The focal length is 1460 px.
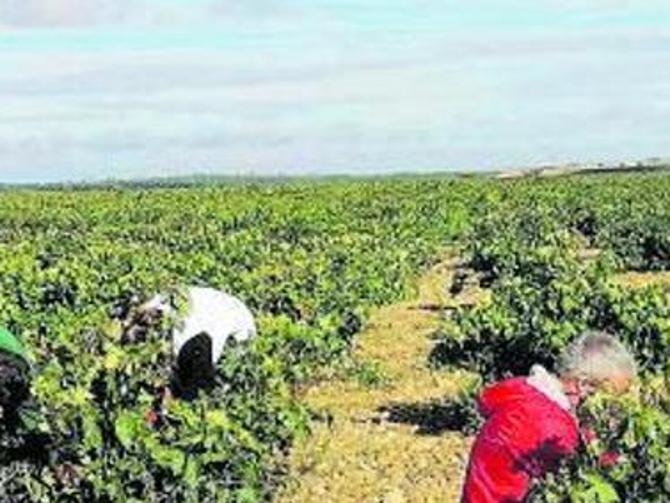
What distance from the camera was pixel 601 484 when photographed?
5.45 metres

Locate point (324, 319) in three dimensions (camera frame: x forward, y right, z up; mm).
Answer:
(11457, -81, -529)

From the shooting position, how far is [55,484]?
816 centimetres

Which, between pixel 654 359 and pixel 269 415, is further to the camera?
pixel 654 359

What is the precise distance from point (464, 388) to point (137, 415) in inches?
161

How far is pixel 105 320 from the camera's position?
10.5 metres

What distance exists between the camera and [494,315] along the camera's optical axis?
11684 mm

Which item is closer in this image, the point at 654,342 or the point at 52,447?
the point at 52,447

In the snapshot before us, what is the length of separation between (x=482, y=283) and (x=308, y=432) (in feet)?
32.5

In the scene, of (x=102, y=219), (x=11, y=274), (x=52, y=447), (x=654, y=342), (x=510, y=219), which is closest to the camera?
(x=52, y=447)

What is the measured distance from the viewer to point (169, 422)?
8187mm

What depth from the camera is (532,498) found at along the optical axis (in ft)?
18.6

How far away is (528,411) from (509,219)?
27.0 m

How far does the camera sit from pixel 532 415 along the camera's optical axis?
5896 millimetres

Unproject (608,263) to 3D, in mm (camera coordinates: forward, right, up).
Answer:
(13084, 2484, -109)

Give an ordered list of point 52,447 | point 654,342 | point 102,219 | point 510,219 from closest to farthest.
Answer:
1. point 52,447
2. point 654,342
3. point 510,219
4. point 102,219

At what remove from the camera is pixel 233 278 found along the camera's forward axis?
15.1 meters

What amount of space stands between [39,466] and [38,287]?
8056 millimetres

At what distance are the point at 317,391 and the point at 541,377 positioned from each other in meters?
7.31

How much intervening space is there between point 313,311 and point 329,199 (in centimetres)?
3687

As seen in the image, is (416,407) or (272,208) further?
(272,208)

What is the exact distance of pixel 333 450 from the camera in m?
10.5

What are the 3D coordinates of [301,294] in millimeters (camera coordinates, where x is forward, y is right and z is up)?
(13868, -315, -405)
